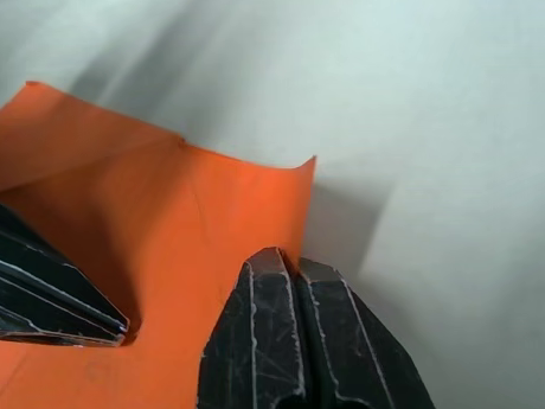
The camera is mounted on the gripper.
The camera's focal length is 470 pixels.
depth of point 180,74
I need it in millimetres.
152

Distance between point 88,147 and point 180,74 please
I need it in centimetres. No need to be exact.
4

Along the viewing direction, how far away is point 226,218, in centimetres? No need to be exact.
11

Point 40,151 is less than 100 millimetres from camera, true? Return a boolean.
false

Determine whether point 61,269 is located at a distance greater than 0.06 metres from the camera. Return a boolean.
true

